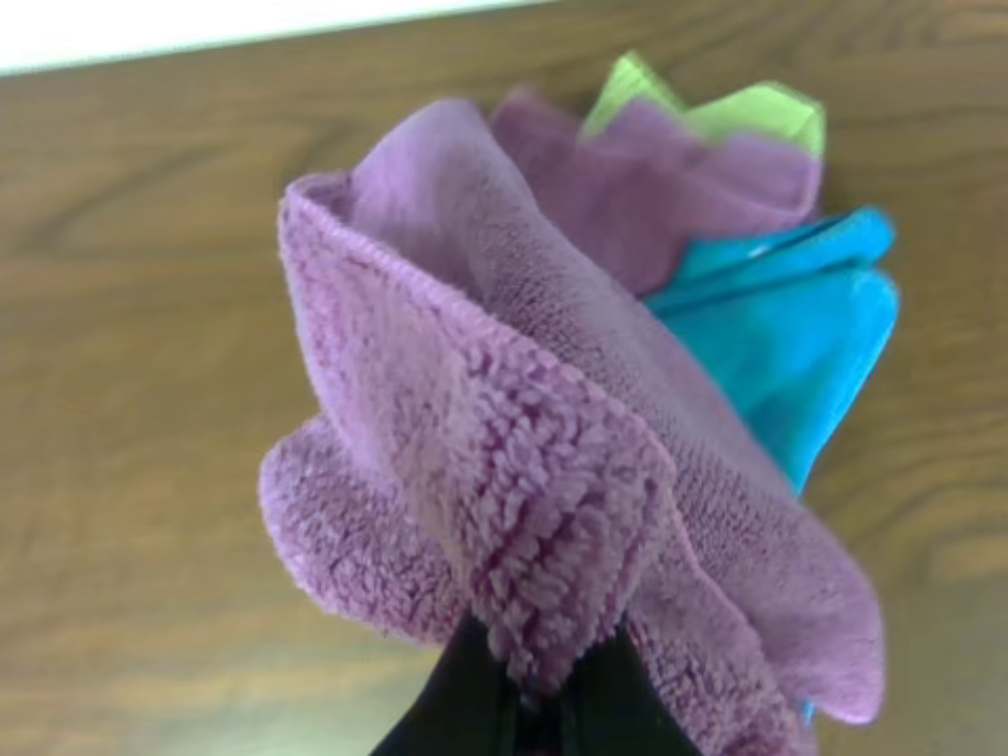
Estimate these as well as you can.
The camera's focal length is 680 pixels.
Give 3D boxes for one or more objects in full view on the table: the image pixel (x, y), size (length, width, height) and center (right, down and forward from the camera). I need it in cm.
green cloth: [773, 110]; [12.0, 4.0, 2.6]; [10.4, -13.7, 35.2] cm

